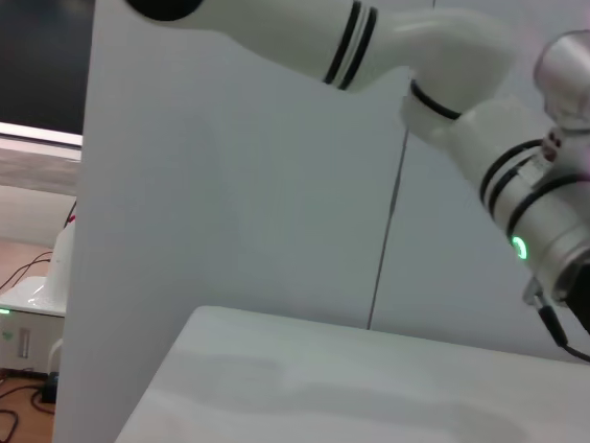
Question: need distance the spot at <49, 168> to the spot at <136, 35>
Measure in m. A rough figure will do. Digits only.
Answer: 4.42

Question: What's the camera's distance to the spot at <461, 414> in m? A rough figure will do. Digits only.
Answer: 0.61

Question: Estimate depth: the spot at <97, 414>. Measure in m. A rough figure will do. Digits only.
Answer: 0.87

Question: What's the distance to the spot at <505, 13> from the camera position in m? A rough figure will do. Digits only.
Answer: 0.76

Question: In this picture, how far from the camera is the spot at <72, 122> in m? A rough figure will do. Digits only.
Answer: 5.31

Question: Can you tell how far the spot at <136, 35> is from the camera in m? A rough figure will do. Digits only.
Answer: 0.76

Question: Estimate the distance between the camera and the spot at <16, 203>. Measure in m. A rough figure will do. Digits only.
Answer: 4.11

